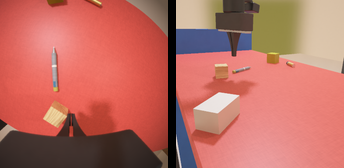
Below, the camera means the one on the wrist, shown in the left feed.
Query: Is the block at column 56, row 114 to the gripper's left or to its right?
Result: left
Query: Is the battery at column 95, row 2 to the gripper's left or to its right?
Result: right
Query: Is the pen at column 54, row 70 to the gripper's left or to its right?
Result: left
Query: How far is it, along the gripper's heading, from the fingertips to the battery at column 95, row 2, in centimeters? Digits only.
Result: 4.8
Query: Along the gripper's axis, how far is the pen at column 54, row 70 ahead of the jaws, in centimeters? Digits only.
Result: 5.4
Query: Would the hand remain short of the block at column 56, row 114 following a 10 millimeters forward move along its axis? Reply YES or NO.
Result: YES.
